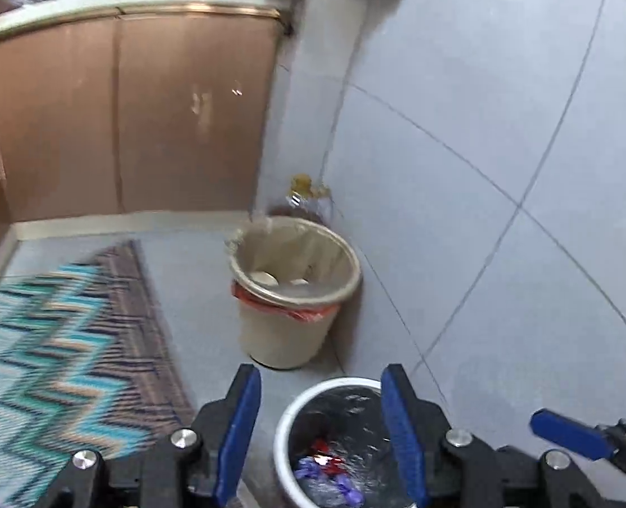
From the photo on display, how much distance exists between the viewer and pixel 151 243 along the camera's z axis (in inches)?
41.91

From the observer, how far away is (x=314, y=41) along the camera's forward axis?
0.702 meters

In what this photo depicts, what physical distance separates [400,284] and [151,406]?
0.475m

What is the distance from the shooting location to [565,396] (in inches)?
10.92

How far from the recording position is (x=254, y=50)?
82.7cm

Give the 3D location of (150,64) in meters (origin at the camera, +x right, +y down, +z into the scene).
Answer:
(-0.439, -0.523, 0.762)

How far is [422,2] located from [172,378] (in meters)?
0.678

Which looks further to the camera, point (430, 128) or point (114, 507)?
point (430, 128)

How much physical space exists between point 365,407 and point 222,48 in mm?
924

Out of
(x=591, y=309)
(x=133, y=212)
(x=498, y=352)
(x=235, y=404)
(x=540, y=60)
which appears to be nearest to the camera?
(x=235, y=404)

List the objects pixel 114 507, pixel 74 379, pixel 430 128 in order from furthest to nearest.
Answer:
pixel 430 128, pixel 74 379, pixel 114 507

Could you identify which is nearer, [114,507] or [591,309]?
[114,507]

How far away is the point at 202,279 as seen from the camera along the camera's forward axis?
988mm

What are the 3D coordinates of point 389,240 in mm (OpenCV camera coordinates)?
(143, -27, 638)

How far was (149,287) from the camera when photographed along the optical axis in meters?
0.312

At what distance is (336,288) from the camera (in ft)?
2.290

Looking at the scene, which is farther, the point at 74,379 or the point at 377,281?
the point at 377,281

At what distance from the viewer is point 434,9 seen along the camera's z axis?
45.4cm

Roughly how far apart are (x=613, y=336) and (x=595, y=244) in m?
0.092

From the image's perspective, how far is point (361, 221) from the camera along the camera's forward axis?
74.0cm

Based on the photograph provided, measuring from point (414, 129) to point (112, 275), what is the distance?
19.81 inches

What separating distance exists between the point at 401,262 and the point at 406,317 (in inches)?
3.80

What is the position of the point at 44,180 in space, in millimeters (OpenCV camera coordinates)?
(-857, -255, 840)
